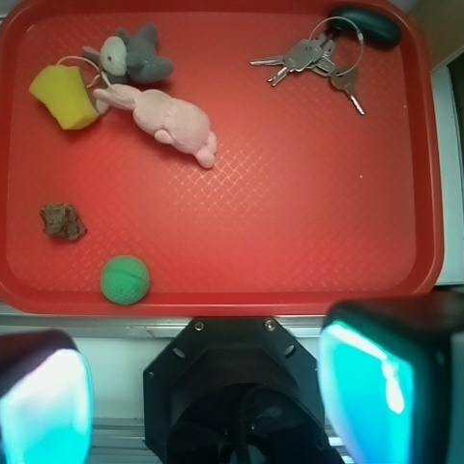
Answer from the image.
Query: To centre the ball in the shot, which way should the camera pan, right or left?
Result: Left
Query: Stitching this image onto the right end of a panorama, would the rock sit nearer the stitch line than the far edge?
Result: Yes
